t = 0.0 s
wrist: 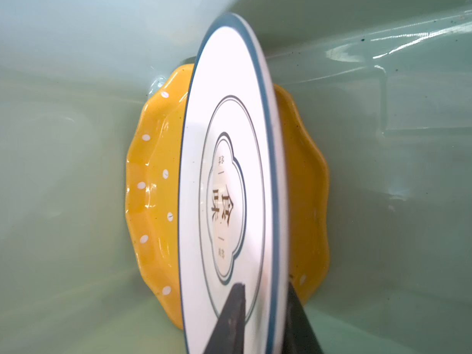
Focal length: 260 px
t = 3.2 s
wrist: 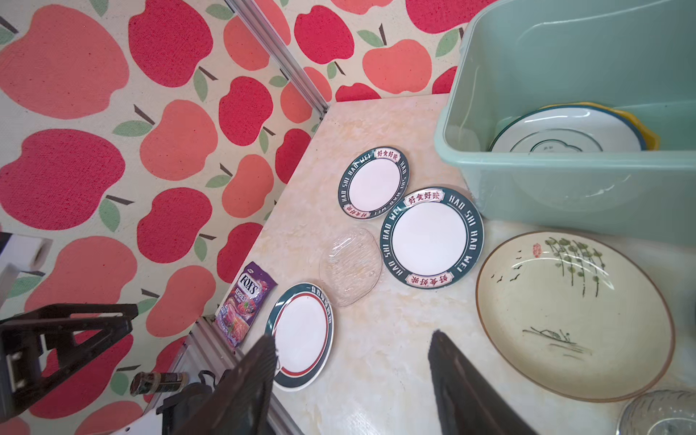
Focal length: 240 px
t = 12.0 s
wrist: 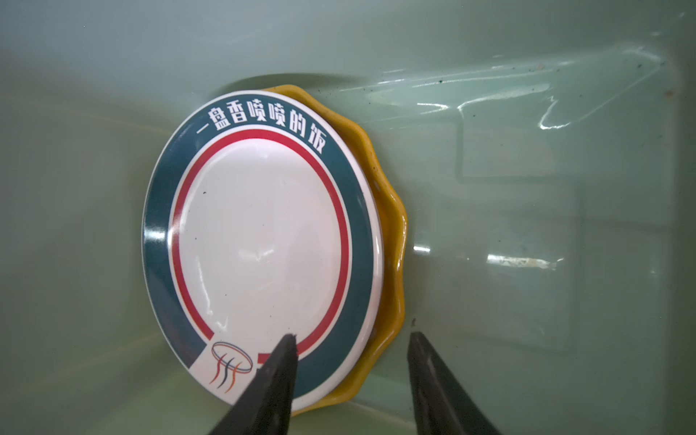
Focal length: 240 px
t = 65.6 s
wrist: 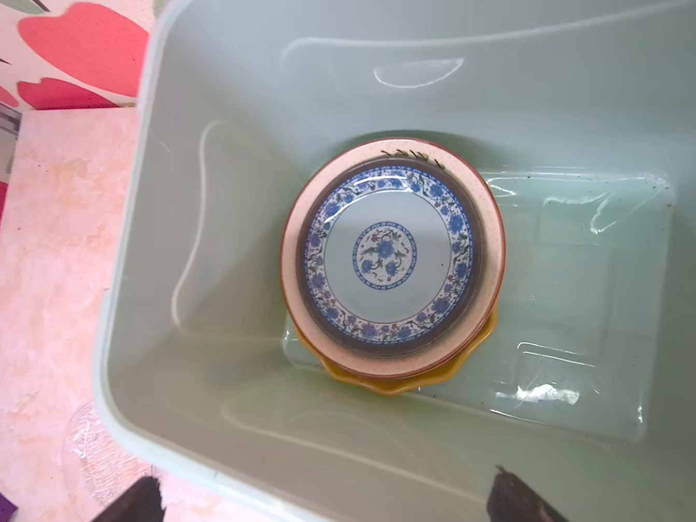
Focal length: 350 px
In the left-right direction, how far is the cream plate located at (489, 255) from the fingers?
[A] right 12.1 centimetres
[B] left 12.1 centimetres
A
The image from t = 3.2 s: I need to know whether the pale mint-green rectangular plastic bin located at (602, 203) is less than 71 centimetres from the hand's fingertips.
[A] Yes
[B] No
A
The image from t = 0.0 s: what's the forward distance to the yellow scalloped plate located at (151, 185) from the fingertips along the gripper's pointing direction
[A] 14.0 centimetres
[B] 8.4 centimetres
A
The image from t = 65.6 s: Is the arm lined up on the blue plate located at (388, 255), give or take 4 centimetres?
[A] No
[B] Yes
A
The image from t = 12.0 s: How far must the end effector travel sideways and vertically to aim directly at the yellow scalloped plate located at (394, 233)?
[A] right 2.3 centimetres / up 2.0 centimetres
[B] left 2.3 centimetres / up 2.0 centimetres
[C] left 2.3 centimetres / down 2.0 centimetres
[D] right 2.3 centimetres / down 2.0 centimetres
A
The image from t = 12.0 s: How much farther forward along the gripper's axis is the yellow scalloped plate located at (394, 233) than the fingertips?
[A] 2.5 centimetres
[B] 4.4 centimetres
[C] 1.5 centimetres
B
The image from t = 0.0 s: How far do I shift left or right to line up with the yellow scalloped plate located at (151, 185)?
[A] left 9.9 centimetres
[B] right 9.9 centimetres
A
